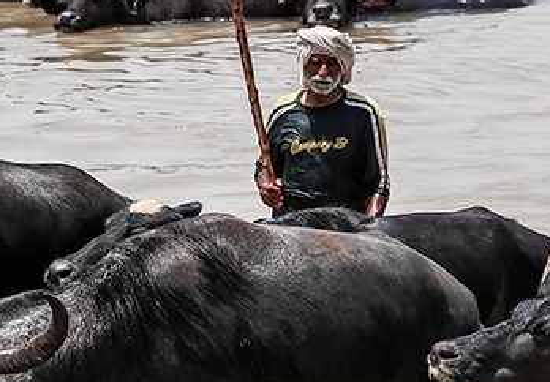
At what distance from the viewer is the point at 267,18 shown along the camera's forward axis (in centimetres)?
1985

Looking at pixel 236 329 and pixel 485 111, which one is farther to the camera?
pixel 485 111

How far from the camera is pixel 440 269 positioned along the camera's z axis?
8.77 m

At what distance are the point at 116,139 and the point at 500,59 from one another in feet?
14.2

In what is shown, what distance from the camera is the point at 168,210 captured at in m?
9.09

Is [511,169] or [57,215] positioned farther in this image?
[511,169]

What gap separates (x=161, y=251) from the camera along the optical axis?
26.1ft

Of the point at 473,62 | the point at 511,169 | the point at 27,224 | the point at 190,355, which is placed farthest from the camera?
the point at 473,62

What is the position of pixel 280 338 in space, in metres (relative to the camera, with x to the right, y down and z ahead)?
(0.02, 0.60, 8.01)

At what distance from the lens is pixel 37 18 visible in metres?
20.8

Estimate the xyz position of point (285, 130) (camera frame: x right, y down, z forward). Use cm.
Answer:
(6, -33, 1060)

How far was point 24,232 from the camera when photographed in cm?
958

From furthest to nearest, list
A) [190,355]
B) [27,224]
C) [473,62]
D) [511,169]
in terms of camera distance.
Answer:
[473,62] > [511,169] > [27,224] > [190,355]

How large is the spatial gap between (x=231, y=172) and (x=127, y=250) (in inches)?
234

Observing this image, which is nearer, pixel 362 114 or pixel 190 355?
pixel 190 355

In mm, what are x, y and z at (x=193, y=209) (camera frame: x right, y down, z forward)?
(-377, 84, 9162)

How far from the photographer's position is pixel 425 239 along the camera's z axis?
30.8 feet

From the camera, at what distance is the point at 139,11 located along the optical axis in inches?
786

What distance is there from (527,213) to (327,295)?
4690mm

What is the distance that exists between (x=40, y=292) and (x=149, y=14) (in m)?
12.4

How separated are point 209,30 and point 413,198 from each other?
6.89m

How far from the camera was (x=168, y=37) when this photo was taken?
1927 cm

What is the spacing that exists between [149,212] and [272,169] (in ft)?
4.61
